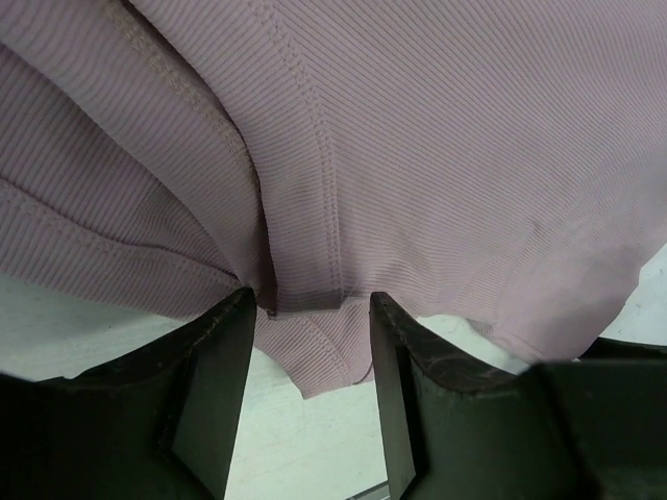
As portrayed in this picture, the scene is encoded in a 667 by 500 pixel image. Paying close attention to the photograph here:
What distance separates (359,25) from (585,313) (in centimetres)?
30.8

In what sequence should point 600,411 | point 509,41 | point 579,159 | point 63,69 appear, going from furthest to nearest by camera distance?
point 579,159
point 509,41
point 63,69
point 600,411

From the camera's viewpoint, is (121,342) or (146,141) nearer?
(146,141)

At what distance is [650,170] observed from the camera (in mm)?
246

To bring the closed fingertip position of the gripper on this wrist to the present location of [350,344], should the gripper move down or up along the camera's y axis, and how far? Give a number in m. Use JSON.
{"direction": "down", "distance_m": 0.023}

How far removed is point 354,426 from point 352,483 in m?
0.091

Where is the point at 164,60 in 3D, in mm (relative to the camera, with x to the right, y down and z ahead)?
(-36, -43, 90)

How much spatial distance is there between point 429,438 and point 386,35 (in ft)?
0.335

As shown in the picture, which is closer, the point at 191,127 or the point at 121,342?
the point at 191,127

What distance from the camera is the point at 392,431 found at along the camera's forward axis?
0.320 ft

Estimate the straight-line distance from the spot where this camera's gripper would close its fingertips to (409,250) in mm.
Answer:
46

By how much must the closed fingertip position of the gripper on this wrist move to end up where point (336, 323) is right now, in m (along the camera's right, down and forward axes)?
(0.010, 0.012, 0.022)

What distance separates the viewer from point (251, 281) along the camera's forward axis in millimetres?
144

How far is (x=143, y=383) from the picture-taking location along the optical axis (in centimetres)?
6.5

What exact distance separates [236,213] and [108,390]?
0.242 ft

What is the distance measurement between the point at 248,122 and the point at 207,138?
11 mm

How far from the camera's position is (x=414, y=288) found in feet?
0.590

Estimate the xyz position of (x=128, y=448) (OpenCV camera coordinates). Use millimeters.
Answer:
(-29, 29, 60)

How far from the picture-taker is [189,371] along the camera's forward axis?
0.082 m

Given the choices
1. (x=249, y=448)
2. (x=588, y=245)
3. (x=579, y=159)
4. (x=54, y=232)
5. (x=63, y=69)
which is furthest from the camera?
(x=588, y=245)

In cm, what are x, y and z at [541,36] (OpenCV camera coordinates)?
(7.4, -7.4, 13.9)

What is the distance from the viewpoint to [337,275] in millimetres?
145

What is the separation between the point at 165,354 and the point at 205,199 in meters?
0.046

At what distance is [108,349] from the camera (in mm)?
143

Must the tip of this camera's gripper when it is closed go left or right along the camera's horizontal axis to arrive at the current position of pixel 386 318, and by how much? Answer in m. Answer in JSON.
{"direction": "right", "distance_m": 0.022}

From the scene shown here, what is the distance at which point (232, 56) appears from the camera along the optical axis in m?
0.093

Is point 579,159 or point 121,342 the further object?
point 579,159
